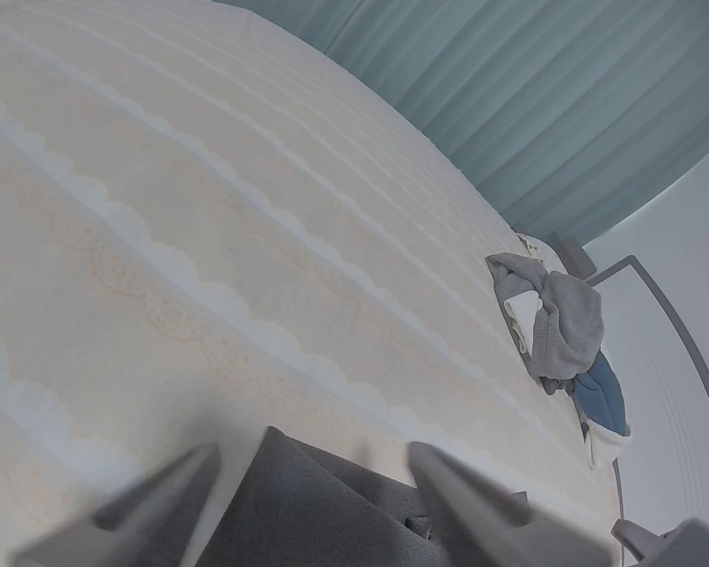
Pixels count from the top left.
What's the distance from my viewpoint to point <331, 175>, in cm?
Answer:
approximately 24.3 cm
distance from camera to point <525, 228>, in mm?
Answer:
approximately 1476 mm
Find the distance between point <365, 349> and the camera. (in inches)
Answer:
approximately 5.9 in
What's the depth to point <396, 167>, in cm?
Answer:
approximately 40.6 cm
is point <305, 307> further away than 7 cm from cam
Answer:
yes
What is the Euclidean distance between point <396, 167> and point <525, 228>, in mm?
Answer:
approximately 1420 mm
